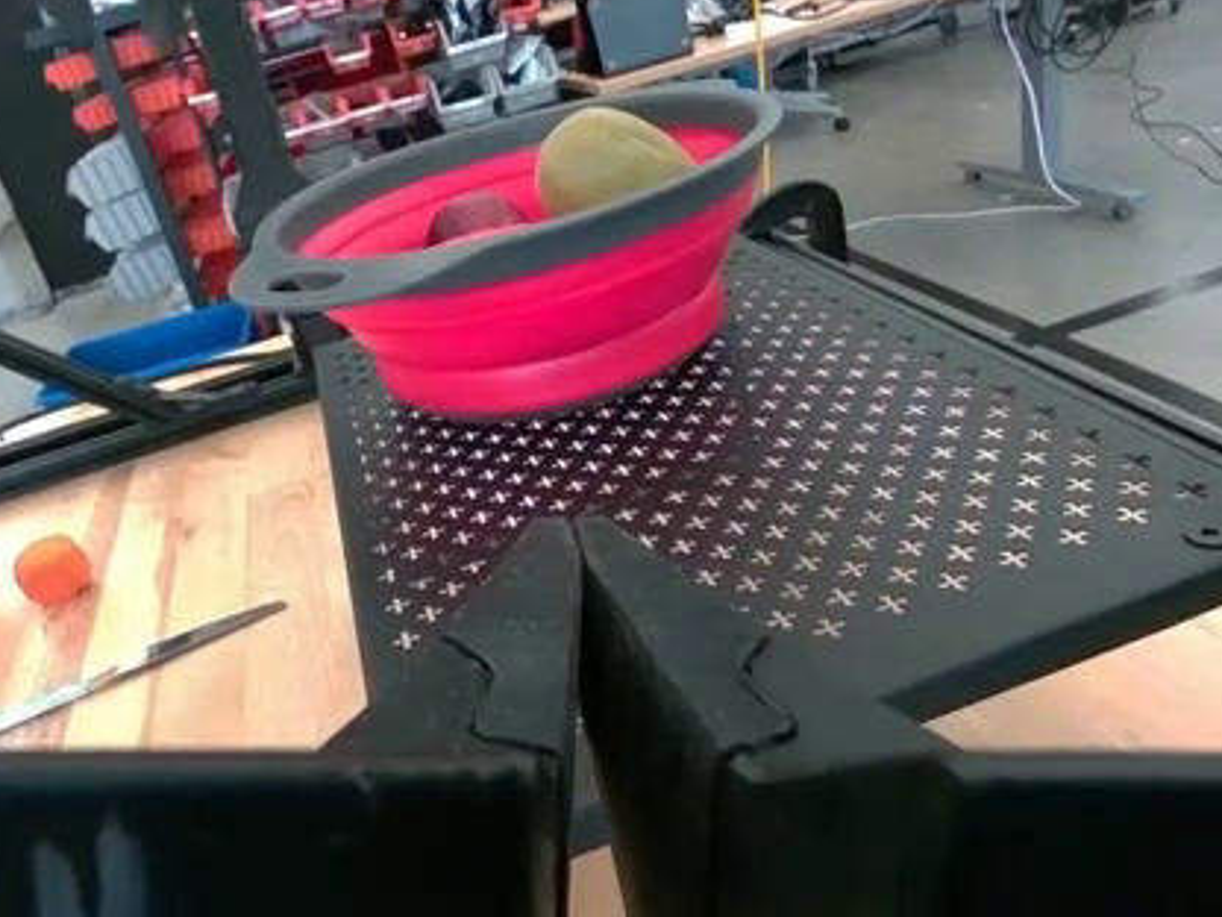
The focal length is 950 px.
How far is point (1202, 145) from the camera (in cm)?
301.8
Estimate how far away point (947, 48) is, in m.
4.928
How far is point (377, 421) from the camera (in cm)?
37.5
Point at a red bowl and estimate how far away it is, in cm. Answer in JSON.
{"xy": [512, 324], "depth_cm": 29.9}
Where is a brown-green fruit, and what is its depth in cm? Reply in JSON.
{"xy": [609, 157], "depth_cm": 32.0}
